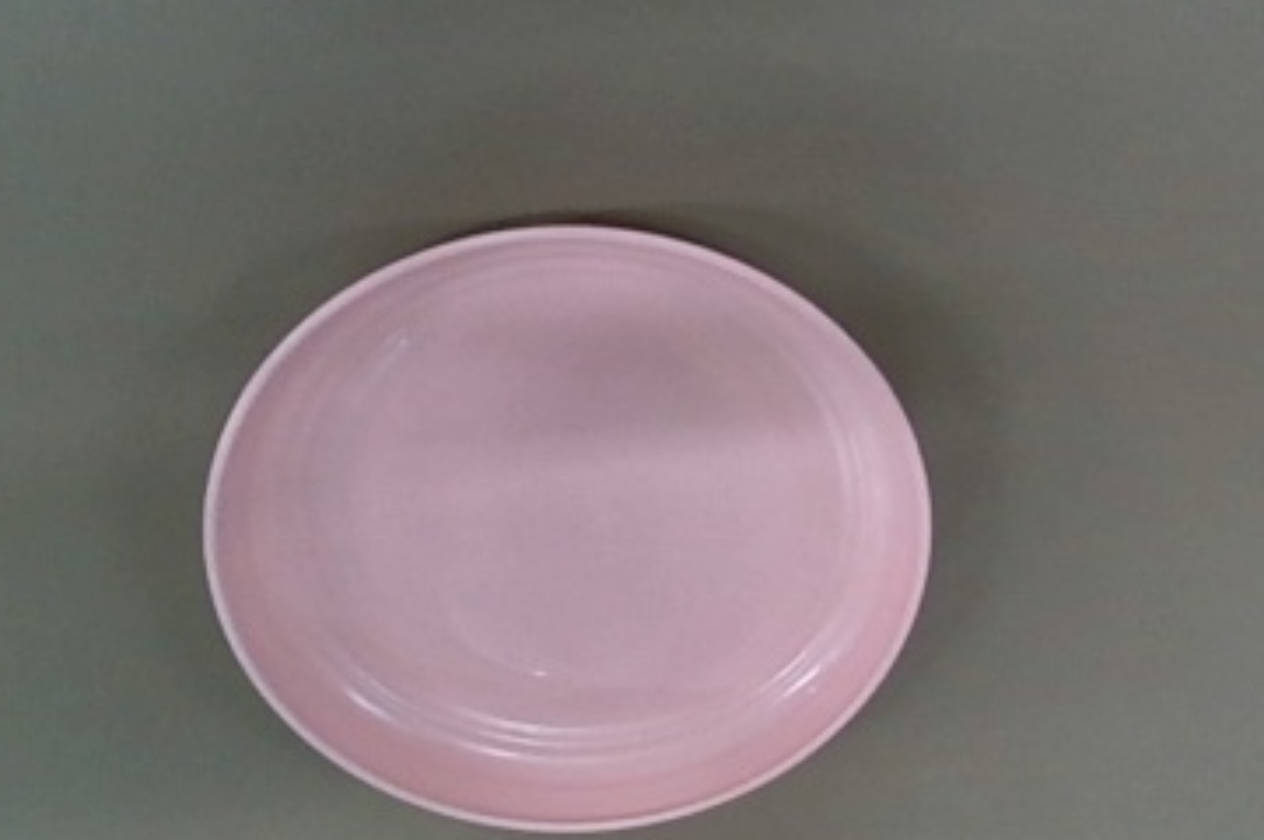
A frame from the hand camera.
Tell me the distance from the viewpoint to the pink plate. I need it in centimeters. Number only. 39.3
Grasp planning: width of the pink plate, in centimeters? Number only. 19.6
